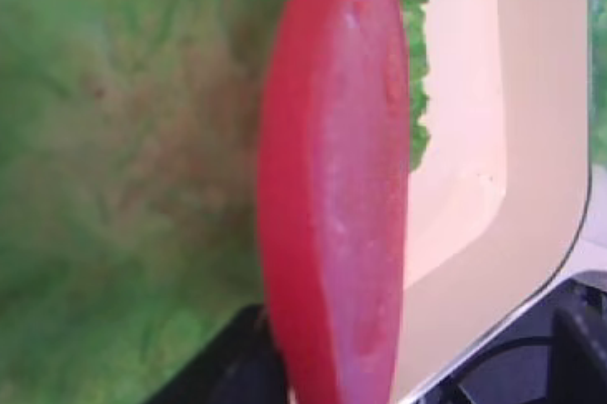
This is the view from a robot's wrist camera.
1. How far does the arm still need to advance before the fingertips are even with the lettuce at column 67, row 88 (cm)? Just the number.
1.9
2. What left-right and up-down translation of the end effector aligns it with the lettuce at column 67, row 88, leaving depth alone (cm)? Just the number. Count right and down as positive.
(-5.4, -3.3)
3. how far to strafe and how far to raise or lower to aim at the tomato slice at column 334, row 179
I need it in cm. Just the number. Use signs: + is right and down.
(-1.1, -2.9)
